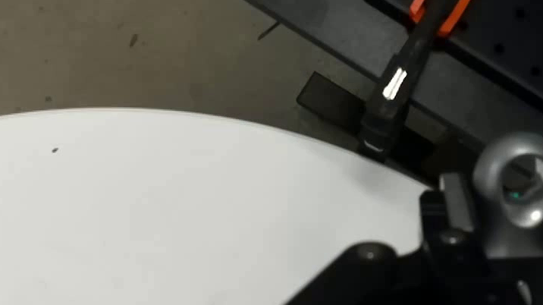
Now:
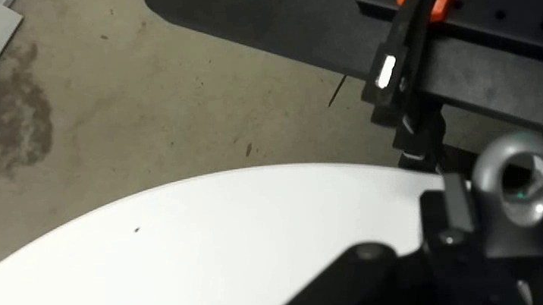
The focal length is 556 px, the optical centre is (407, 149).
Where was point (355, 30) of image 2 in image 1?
[355, 16]
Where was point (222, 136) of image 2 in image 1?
[102, 15]
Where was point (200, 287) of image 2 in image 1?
[122, 226]
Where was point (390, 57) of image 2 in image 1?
[402, 70]
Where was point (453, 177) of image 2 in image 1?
on the gripper
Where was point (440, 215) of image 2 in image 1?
on the gripper
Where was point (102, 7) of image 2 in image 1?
out of view
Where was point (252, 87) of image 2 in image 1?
out of view
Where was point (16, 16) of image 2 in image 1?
out of view
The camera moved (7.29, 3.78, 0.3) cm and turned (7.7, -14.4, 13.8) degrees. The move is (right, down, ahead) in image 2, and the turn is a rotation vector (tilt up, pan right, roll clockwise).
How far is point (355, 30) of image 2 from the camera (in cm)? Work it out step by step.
In image 1: (355, 16)
Lens distortion: small
With the camera's turn undone = (355, 16) rotated by (-7.7, 14.4, -13.8) degrees = (473, 92)
Shift in x = 473 - 355 = 118 px
Pixels from centre = 473 - 407 = 66 px
Depth = (focal length × move right - pixels from centre × move ahead) / shift = (556 × 7.29 - 66 × 0.3) / 118 = (4053.24 - 19.8) / 118 = 4033.44 / 118 = 34.2 cm
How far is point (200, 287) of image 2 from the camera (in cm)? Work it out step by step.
In image 1: (122, 226)
Lens distortion: small
With the camera's turn undone = (122, 226) rotated by (-7.7, 14.4, -13.8) degrees = (307, 341)
Shift in x = 307 - 200 = 107 px
Pixels from centre = 307 - 407 = -100 px
Depth = (focal length × move right - pixels from centre × move ahead) / shift = (556 × 7.29 - (-100) × 0.3) / 107 = (4053.24 - (-30)) / 107 = 4083.24 / 107 = 38.2 cm
